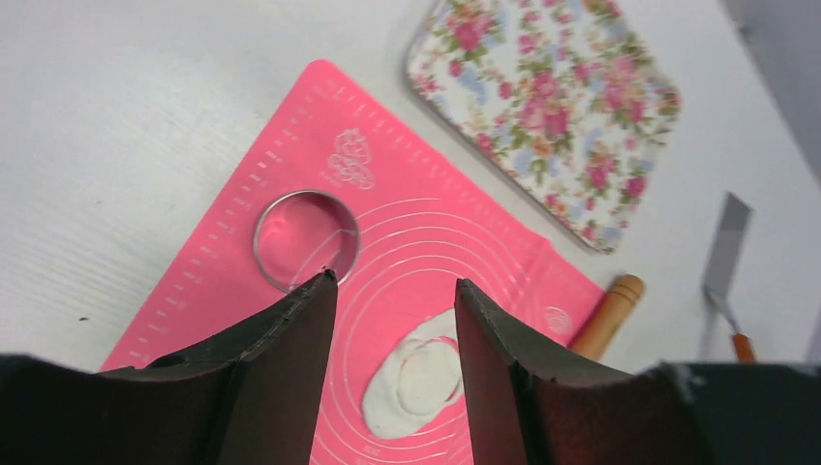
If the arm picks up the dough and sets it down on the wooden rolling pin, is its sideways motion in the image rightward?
Yes
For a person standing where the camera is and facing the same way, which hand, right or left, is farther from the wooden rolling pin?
Left
